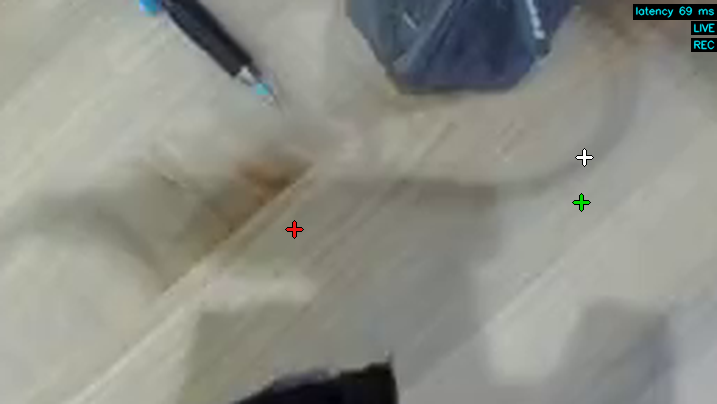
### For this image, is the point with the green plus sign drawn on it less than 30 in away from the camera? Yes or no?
yes

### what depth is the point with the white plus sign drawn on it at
16.2 in

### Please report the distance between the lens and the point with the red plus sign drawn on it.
15.7 in

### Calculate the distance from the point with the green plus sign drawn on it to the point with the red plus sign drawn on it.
4.6 in

